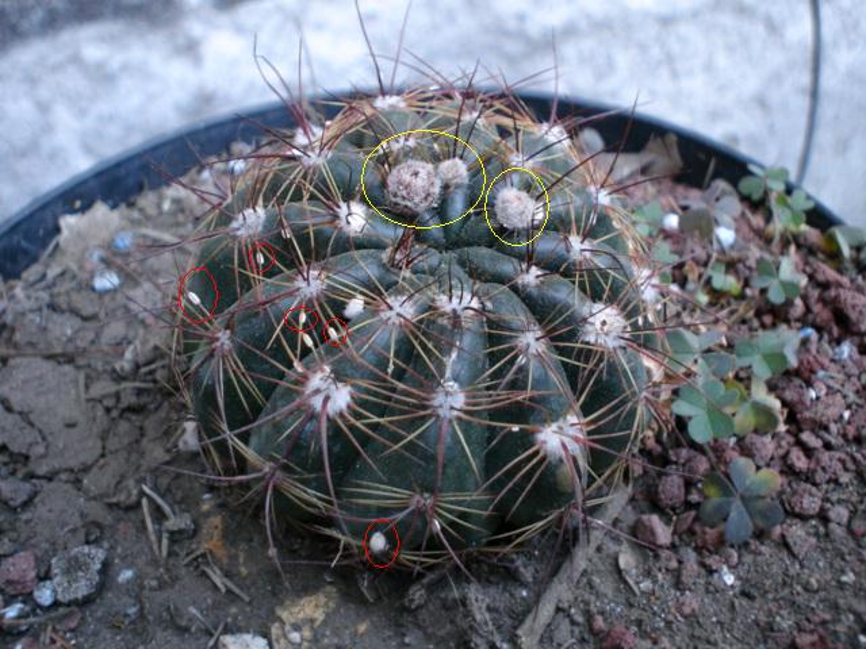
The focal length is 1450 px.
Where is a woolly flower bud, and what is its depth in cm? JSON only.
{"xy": [413, 187], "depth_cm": 28.8}
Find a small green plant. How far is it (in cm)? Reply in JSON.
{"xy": [742, 500], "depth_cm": 32.0}
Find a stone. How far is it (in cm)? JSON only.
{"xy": [77, 573], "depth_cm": 30.9}
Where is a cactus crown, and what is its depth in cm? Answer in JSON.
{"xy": [421, 325], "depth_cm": 27.7}
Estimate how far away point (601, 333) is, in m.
0.286
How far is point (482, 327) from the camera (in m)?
0.279
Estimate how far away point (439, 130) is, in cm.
30.8
